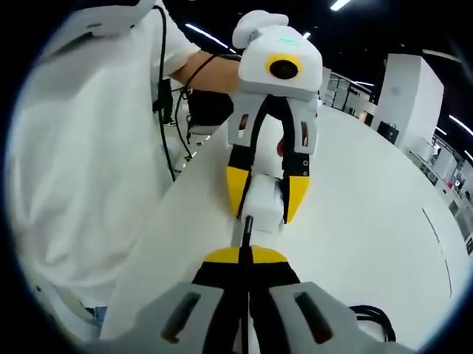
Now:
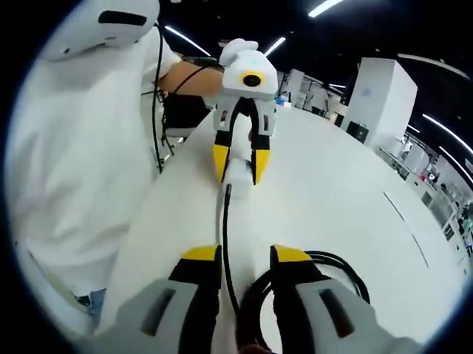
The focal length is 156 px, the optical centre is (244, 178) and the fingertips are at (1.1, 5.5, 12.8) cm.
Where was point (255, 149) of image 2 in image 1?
[288, 173]
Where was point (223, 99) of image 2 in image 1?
[242, 98]
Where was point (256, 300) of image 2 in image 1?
out of view
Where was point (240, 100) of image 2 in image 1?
[267, 100]
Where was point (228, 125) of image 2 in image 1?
[248, 135]
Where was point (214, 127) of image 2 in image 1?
[229, 139]
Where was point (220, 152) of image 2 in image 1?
[237, 177]
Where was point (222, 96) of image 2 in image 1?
[240, 94]
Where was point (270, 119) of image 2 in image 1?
[311, 127]
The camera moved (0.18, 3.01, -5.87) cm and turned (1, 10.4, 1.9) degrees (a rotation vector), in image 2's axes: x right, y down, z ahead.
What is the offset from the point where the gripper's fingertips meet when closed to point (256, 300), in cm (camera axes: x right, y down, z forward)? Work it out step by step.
Match in image 1: out of view, so can't triangulate
Estimated depth ≈ 10.1 cm
Right of the camera ≈ 1.0 cm
Down from the camera ≈ 10.3 cm
From the fingertips = (right, down, depth) - fingertips = (1.0, 10.3, 10.1) - (1.1, 5.5, 12.8) = (-0.1, 4.8, -2.7) cm
Would the fingertips close on that exact spot? no
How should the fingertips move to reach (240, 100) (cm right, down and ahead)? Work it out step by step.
Match in image 1: (267, 100)
Lens distortion: small
Without the rotation = (267, 100) rotated by (-1, -10.4, -1.9) degrees = (236, 104)
Shift in x = 236 - 240 = -4 px, too small to triangulate
Estimated depth ≈ 20.2 cm
Right of the camera ≈ -0.5 cm
Down from the camera ≈ -11.1 cm
From the fingertips = (right, down, depth) - fingertips = (-0.5, -11.1, 20.2) - (1.1, 5.5, 12.8) = (-1.6, -16.6, 7.4) cm
Would the fingertips close on that exact spot? no
